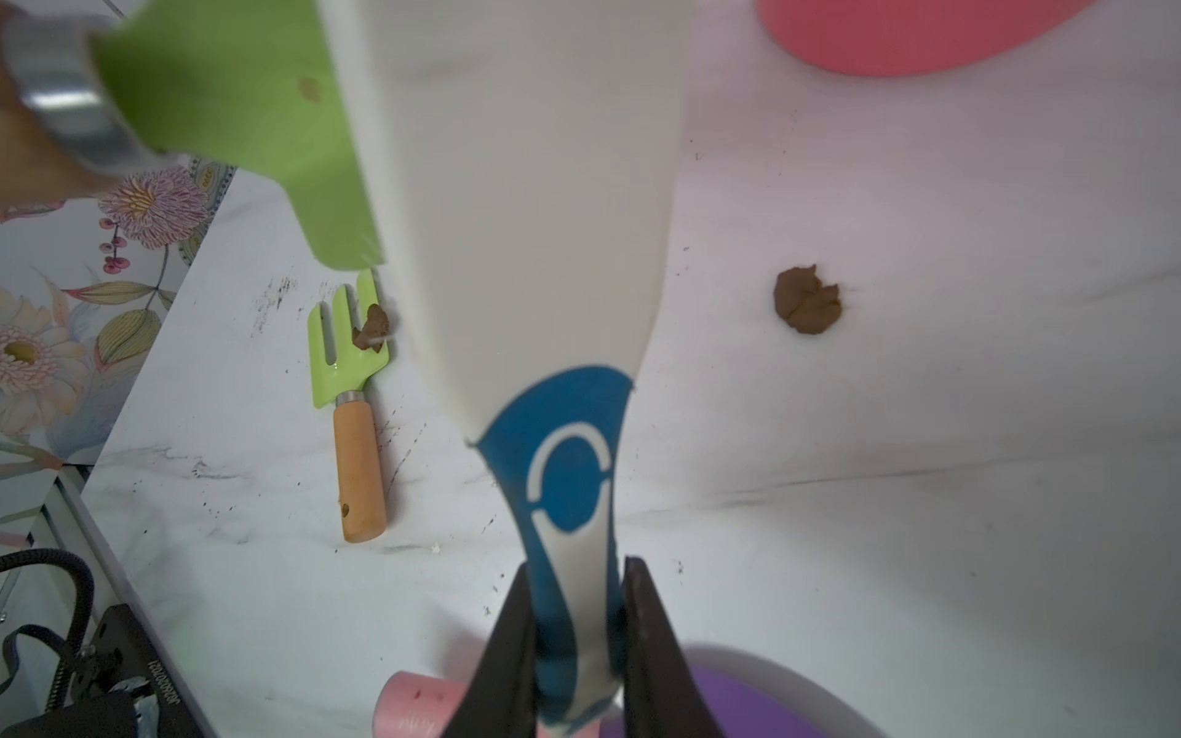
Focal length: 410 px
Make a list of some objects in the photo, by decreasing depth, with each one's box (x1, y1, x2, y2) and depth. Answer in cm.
1. brown clay lump: [352, 304, 391, 352]; 28.5 cm
2. green garden fork: [308, 270, 389, 542]; 23.5 cm
3. brown clay lump: [774, 264, 842, 335]; 18.7 cm
4. pink cylinder: [373, 672, 599, 738]; 18.3 cm

